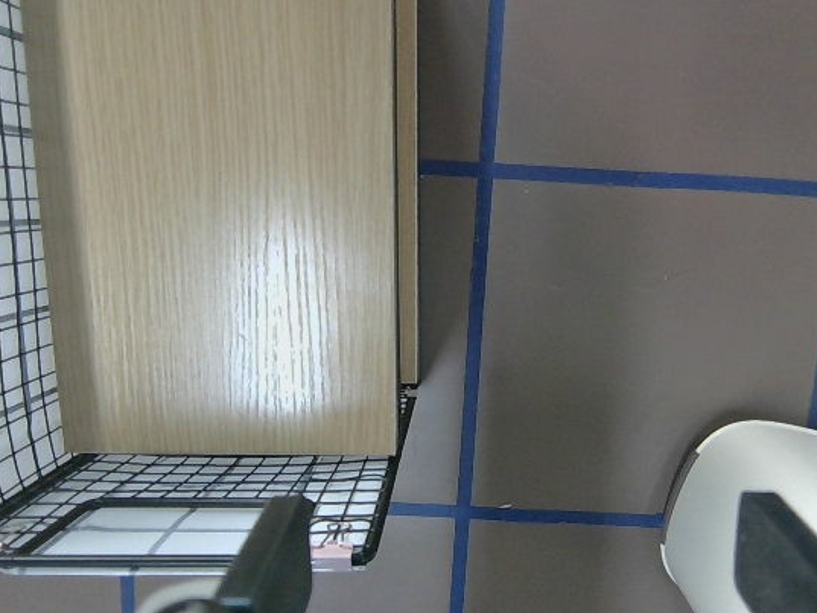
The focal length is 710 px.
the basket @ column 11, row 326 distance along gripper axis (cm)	19.6
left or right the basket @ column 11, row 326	left
